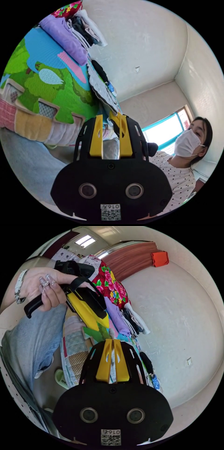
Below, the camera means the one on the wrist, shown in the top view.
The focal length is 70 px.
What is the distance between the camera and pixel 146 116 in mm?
1910

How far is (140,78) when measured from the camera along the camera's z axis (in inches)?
56.24

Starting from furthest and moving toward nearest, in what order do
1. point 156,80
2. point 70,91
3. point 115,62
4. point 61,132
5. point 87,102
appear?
point 156,80
point 115,62
point 87,102
point 70,91
point 61,132

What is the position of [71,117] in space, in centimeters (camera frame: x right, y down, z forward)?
(-9.3, 0.6, 13.2)

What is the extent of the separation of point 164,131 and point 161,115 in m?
0.624

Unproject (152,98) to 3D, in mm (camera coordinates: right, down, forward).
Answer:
(1325, -508, 1912)

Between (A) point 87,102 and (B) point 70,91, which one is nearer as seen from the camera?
(B) point 70,91

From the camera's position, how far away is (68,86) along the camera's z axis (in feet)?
0.475

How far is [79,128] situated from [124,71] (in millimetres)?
1361

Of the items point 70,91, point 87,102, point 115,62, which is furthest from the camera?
point 115,62

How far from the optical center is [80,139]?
73 millimetres

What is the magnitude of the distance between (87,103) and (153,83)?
227.2 cm

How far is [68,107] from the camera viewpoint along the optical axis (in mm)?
128

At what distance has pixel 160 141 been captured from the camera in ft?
5.996

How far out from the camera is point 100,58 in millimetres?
784

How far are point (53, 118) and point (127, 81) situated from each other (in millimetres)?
1638

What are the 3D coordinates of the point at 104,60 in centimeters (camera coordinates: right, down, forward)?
(-14.1, -85.0, 83.4)

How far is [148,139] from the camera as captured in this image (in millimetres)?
1998

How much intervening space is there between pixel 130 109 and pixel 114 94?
3.623 feet

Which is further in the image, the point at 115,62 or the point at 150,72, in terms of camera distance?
the point at 150,72

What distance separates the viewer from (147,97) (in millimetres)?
1986

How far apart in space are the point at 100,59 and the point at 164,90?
7.315 feet
